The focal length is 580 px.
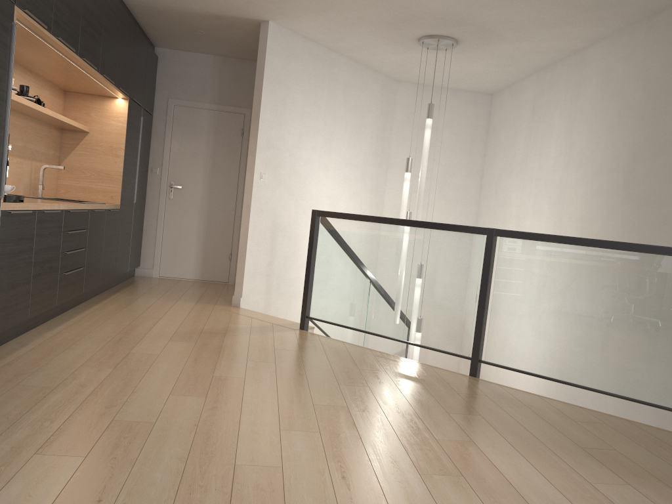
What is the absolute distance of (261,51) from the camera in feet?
17.9

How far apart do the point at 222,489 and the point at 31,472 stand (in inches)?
25.5

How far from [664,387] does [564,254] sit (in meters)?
0.91

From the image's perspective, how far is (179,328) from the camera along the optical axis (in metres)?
4.40

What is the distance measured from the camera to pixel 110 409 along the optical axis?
2614 millimetres

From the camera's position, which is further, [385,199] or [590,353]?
[385,199]

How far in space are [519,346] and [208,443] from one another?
2.18 metres

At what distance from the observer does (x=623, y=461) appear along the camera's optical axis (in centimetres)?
266

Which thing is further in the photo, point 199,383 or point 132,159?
point 132,159

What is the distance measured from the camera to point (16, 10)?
3094 mm

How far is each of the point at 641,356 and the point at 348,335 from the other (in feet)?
8.63

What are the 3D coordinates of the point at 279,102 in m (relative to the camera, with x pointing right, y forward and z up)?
(-0.55, 5.63, 1.45)

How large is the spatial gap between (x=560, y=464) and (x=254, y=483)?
136 cm

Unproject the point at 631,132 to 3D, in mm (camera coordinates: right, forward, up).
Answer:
(2245, 4419, 909)

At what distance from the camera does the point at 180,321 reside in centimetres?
463

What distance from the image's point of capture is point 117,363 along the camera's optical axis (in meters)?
3.33

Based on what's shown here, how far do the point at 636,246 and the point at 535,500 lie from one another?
1.77 metres

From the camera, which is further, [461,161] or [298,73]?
[461,161]

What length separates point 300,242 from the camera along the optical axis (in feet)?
20.1

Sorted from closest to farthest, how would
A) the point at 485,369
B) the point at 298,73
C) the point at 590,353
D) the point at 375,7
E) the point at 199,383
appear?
the point at 199,383, the point at 590,353, the point at 375,7, the point at 298,73, the point at 485,369

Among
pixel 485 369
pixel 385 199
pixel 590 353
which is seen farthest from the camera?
pixel 385 199

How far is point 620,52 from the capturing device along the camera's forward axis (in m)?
4.67

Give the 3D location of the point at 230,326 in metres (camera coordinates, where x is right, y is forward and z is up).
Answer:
(-0.85, 4.66, -0.60)
